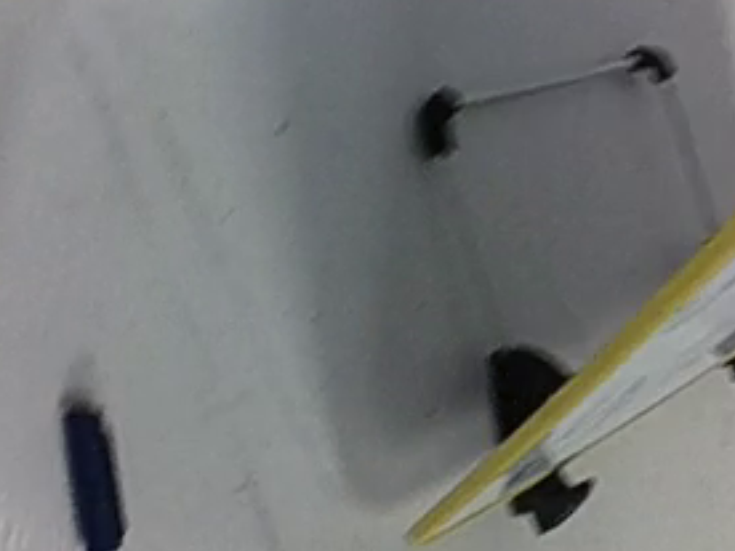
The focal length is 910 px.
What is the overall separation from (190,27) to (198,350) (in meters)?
0.119

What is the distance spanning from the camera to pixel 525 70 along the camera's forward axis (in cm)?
44.6

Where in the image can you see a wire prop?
(547,81)

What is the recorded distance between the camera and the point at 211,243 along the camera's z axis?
321 millimetres

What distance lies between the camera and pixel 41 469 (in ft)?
0.887

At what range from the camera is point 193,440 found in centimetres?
30.5

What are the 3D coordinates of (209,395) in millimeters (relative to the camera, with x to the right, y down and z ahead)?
(-55, 42, 311)

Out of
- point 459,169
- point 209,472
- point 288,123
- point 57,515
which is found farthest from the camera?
point 459,169

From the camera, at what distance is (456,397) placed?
383mm

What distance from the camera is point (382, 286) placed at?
1.207ft

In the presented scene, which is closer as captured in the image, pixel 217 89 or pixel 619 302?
pixel 217 89

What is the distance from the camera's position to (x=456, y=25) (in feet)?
1.375

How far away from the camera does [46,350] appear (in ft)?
0.912

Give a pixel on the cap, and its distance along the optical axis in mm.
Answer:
(89,480), 276 mm

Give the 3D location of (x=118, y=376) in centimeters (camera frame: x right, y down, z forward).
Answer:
(-8.2, 3.4, 29.2)

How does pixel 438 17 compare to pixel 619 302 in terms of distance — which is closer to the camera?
pixel 438 17

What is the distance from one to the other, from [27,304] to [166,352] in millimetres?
51

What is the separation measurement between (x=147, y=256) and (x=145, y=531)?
9.2 centimetres

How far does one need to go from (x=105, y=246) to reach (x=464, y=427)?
172 mm
